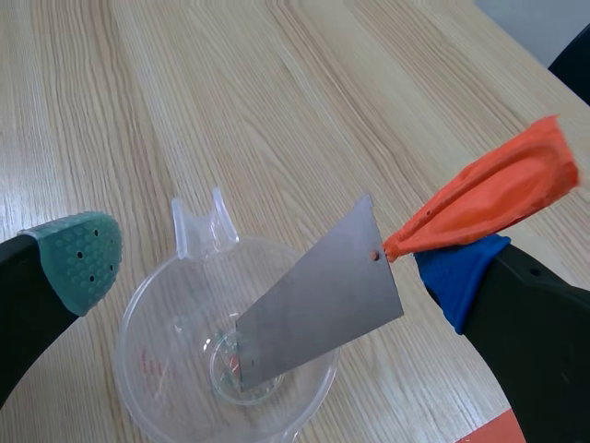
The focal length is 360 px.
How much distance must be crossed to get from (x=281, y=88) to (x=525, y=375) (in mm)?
326

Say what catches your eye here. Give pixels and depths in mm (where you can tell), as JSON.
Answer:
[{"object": "grey metal plate", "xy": [318, 305]}, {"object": "orange tag", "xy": [489, 194], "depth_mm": 79}]

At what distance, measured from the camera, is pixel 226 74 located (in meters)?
0.355

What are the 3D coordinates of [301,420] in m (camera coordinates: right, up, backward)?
(0.000, -0.079, -0.141)

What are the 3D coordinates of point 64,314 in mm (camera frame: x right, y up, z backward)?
(-60, -24, -90)

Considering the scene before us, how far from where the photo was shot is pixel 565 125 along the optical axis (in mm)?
348

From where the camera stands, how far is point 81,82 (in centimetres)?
33.8

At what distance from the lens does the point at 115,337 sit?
0.778ft

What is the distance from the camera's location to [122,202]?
282 millimetres

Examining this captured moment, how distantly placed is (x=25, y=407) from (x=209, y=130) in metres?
0.235

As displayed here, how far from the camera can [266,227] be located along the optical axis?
279 mm

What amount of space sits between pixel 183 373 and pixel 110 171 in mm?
174

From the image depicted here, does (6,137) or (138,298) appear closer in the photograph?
(138,298)

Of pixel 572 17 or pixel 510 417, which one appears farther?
pixel 572 17

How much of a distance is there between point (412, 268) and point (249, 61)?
0.847 ft

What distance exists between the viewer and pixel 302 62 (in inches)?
14.54

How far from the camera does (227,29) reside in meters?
0.388

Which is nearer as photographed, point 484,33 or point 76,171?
point 76,171
